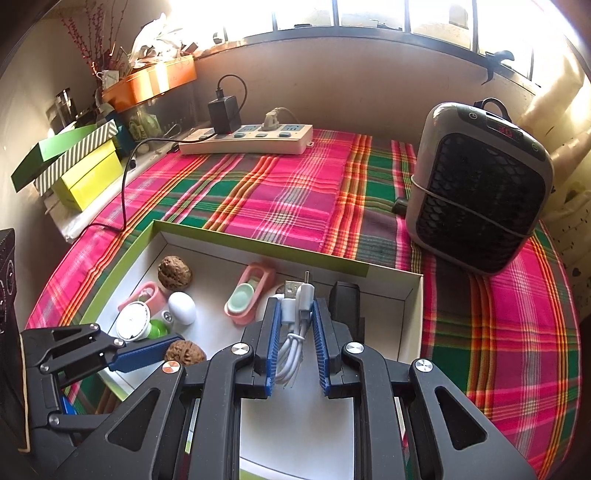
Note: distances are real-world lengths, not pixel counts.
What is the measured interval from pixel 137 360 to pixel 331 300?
13.5 cm

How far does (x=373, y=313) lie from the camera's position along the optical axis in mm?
153

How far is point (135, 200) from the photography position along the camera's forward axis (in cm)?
29.6

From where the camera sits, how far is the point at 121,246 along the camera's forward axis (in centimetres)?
22.9

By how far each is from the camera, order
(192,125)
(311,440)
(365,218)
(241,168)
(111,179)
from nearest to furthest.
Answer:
(311,440) → (365,218) → (241,168) → (111,179) → (192,125)

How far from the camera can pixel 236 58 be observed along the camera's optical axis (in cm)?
38.6

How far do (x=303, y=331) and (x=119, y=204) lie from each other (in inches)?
14.67

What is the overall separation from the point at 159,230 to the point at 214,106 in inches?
9.90

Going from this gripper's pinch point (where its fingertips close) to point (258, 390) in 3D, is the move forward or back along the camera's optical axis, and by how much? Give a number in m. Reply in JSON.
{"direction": "back", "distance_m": 0.063}

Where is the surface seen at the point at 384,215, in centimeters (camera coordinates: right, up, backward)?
(9.4, 3.4, -22.1)

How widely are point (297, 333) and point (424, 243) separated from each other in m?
0.135

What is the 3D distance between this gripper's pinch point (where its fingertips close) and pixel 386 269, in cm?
6.3

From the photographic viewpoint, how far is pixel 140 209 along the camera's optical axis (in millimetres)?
276

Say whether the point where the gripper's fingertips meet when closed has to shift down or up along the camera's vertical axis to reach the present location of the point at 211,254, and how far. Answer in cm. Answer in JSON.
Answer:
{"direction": "up", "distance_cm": 3.1}

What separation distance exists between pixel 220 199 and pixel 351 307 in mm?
203

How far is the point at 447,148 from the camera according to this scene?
117 mm

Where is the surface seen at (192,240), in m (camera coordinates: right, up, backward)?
(-0.092, 0.007, -0.193)

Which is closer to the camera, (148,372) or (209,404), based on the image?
(209,404)

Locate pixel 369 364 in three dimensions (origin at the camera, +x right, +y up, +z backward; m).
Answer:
(0.026, -0.041, -0.069)

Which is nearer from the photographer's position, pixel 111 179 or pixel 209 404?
pixel 209 404

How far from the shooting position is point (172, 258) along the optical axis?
0.167 meters

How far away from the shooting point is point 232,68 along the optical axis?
1.335ft

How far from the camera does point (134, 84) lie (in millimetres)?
298

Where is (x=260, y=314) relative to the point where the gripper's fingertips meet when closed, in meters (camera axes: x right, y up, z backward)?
(-0.024, -0.009, -0.021)

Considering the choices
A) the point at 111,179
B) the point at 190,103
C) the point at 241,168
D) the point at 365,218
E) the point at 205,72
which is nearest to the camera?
the point at 365,218

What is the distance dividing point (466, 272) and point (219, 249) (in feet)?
0.738
